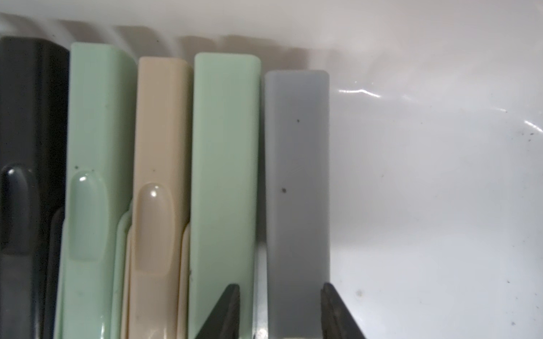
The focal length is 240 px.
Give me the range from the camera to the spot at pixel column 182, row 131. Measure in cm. ~10.0 cm
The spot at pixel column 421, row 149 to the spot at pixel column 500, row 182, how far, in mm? ~46 mm
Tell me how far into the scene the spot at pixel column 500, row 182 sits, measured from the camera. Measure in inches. ~5.0 in
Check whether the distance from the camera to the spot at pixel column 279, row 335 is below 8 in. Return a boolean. true
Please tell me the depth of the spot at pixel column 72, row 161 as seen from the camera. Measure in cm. ~10.0 cm
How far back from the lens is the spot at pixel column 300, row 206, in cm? ~9.8 cm
